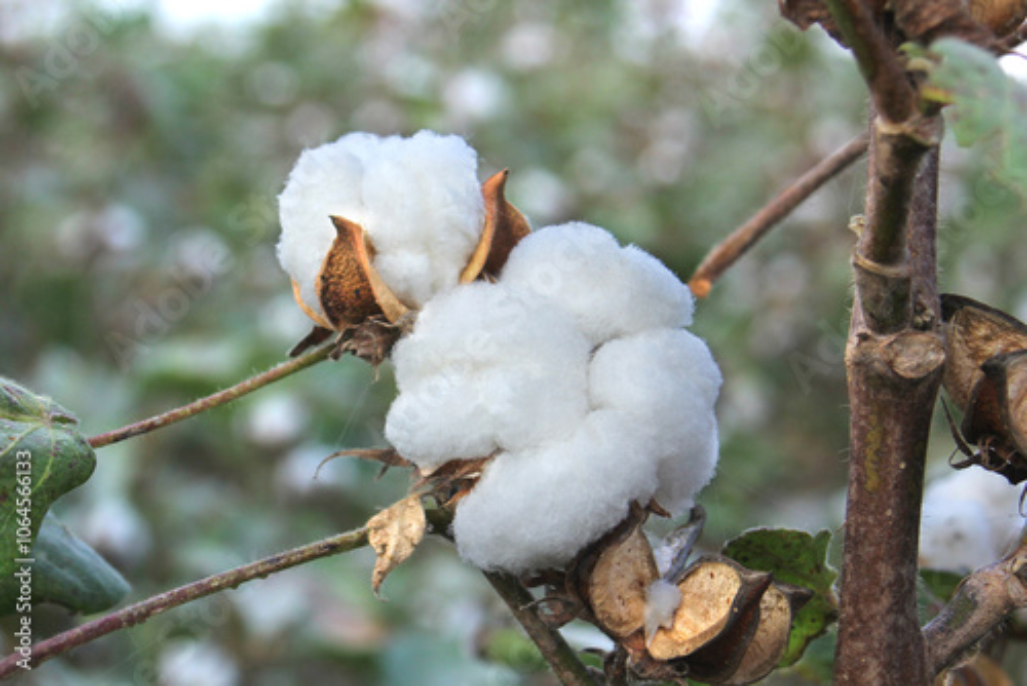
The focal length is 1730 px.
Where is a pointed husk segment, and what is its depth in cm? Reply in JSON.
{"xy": [496, 231], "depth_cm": 31.1}
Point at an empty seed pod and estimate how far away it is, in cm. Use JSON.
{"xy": [617, 578], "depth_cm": 29.1}
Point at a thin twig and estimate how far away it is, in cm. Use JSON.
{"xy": [214, 397], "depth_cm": 31.3}
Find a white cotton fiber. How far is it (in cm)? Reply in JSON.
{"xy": [559, 397], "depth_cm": 29.6}
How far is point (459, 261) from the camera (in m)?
0.309
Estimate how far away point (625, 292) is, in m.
0.304
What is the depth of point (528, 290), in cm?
30.5
